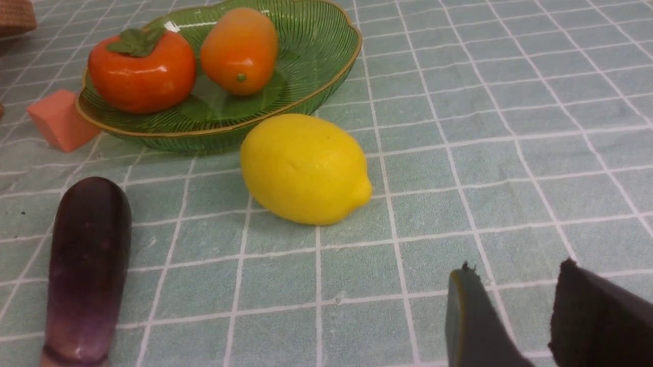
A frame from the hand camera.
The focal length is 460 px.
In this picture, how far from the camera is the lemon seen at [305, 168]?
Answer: I'd say 261 mm.
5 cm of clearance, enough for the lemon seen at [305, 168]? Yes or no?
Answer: No.
